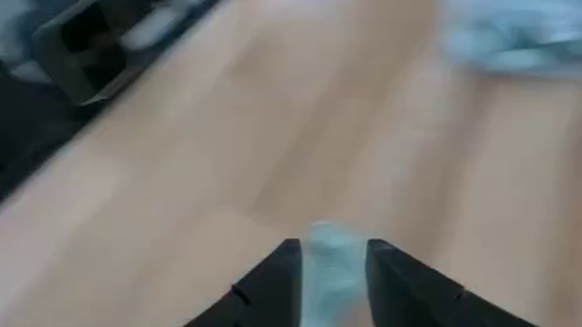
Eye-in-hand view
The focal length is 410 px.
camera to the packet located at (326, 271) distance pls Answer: roughly 5.9 inches
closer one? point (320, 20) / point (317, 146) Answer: point (317, 146)
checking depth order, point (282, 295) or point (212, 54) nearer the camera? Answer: point (282, 295)
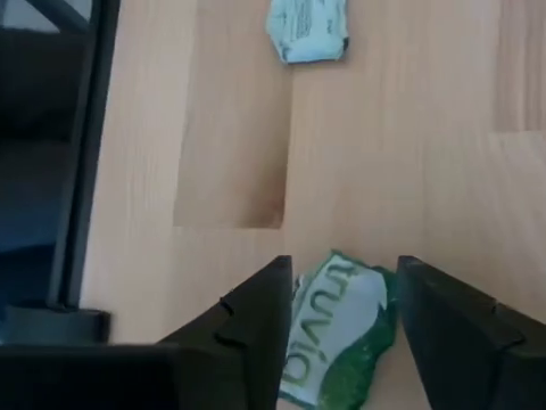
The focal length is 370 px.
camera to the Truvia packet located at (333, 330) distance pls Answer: roughly 4.5 inches
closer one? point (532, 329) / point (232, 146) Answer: point (532, 329)
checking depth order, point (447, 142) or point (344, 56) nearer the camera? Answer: point (447, 142)
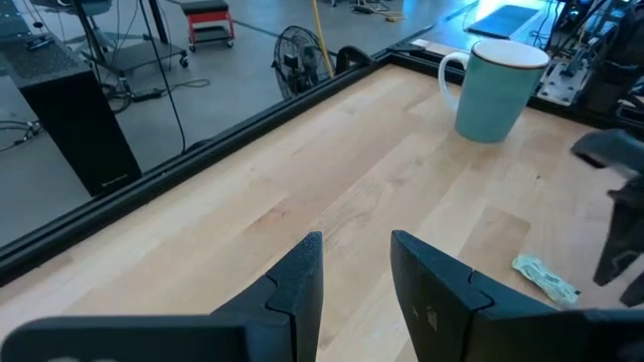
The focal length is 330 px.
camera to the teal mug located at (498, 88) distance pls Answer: roughly 16.4 inches
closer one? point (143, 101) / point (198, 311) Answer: point (198, 311)
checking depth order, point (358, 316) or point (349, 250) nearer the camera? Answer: point (358, 316)
